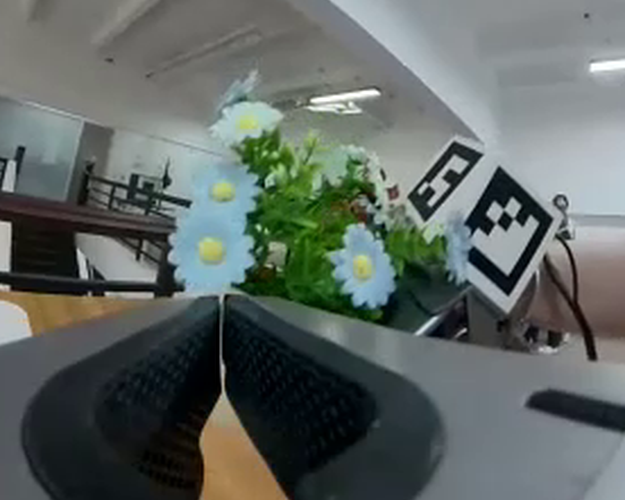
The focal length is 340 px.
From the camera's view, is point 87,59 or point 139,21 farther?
point 87,59

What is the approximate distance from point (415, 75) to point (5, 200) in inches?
96.78

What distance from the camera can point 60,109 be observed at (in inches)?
174.19

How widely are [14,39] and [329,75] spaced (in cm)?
545.3

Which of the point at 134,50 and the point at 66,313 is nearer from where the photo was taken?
the point at 66,313

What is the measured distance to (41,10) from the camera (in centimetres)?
333.1

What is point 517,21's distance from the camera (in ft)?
10.475

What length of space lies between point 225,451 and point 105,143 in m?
6.316

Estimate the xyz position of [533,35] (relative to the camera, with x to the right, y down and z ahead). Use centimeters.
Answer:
(279.1, -226.1, 338.8)

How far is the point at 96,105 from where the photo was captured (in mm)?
4849

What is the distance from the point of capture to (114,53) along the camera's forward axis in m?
4.627

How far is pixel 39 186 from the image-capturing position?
4.712 m

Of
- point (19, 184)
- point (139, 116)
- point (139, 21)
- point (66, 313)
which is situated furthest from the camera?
point (139, 116)

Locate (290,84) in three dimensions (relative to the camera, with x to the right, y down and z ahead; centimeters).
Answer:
(-27.6, -276.9, 537.4)

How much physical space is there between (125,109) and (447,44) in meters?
5.383

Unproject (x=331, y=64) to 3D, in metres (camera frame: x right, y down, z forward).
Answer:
(0.401, -2.730, 4.701)

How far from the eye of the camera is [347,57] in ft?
14.592

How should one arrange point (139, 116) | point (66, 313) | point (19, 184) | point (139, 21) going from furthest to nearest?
point (139, 116)
point (19, 184)
point (139, 21)
point (66, 313)

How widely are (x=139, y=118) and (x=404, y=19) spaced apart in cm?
525.8

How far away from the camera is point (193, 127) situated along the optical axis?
5.964m

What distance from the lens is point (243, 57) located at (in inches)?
182.63

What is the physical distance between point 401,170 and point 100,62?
5643 millimetres

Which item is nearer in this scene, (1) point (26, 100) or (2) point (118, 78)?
(1) point (26, 100)
